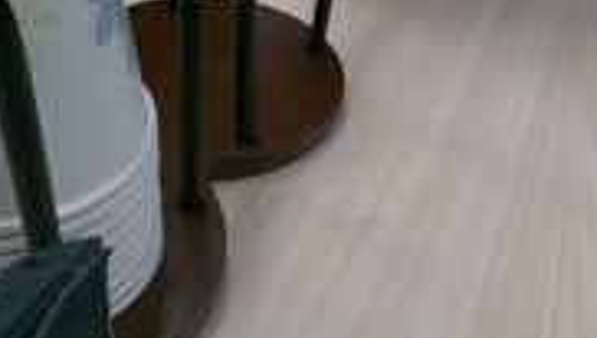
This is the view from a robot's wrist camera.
Q1. Depth estimate for the spot at pixel 129,54, please. (Unit: mm)
A1. 163 mm

Q2. Depth estimate for the spot at pixel 496,63, please. (Unit: mm)
A2. 322 mm

Q3. Depth estimate for the spot at pixel 188,188, please. (Unit: mm)
A3. 215 mm

